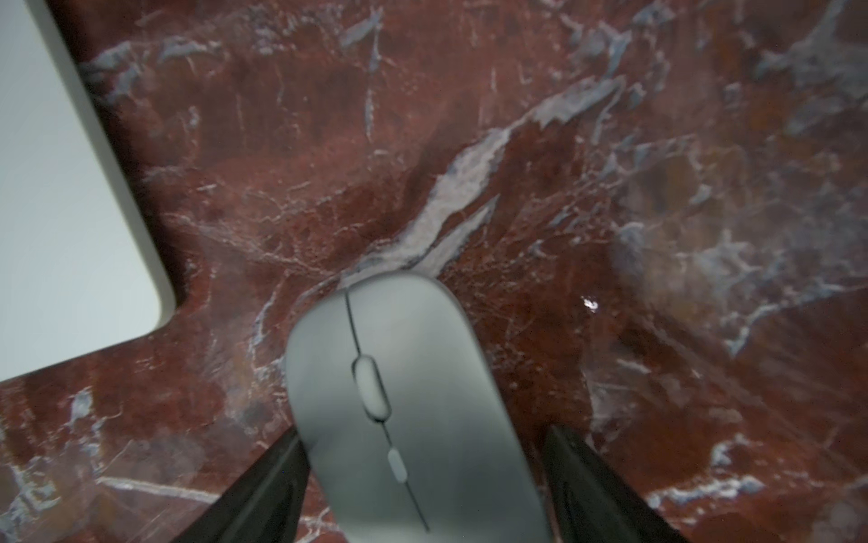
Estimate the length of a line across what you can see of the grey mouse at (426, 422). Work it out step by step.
Physical size ≈ 5.8 cm
Edges: (312, 469), (498, 394)
Size in the image = √((498 − 312)² + (469 − 394)²) = 201 px
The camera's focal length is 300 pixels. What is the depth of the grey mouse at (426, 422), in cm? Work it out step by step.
Depth = focal length × physical size / size in the image = 300 × 5.8 / 201 = 8.7 cm
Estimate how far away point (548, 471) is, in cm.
10.0
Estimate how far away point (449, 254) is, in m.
0.089
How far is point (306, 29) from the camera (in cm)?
8.0
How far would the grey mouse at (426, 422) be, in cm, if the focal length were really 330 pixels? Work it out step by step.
Depth = focal length × physical size / size in the image = 330 × 5.8 / 201 = 9.5 cm
